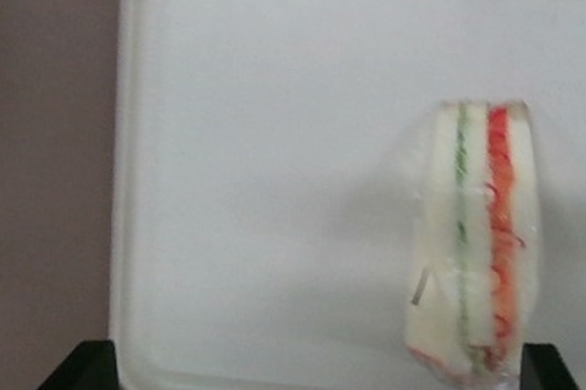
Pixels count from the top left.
required vertical TCP shift to the tray at (286, 75), wrist frame = up by 1.9 inches
the tray at (286, 75) L-R distance from jaws = left by 1.4 inches
TCP to the tray at (286, 75) along tool axis = 8.9 inches
